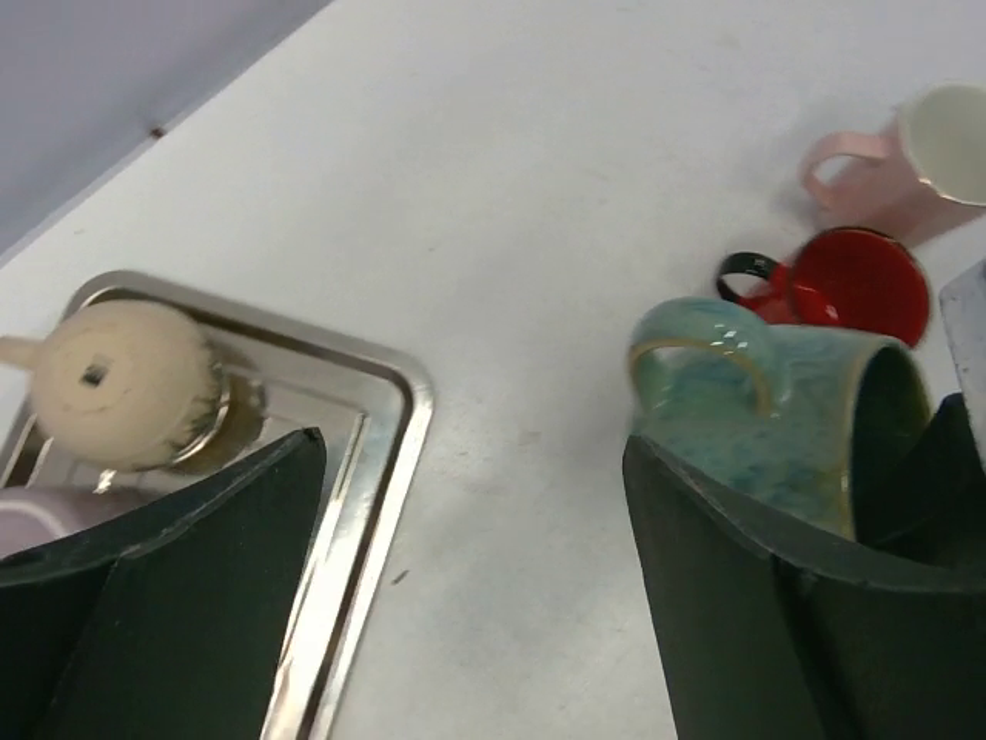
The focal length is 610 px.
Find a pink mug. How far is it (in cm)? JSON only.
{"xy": [925, 154], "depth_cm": 36.4}
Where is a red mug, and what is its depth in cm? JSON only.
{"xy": [855, 284], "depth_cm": 40.1}
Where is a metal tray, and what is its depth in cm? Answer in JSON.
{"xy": [387, 447], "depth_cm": 40.9}
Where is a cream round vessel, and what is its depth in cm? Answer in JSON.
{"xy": [125, 378], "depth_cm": 32.2}
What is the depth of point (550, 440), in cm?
41.8
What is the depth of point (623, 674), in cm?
39.1
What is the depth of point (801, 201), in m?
0.462
